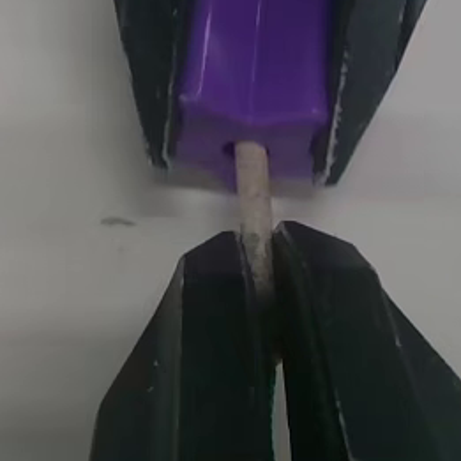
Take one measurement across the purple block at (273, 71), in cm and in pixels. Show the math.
Physical size ≈ 2.0 cm
Edge pixels: (186, 63), (324, 77)
Size in the image = √((324 - 186)² + (77 - 63)²) = 139 px
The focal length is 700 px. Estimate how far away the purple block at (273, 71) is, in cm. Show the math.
Distance = focal length × physical size / size in the image = 700 × 2.0 / 139 = 10.1 cm
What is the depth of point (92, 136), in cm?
12.9
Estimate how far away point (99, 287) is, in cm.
11.9
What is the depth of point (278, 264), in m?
0.093
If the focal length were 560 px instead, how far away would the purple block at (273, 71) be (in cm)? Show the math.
Distance = focal length × physical size / size in the image = 560 × 2.0 / 139 = 8.1 cm
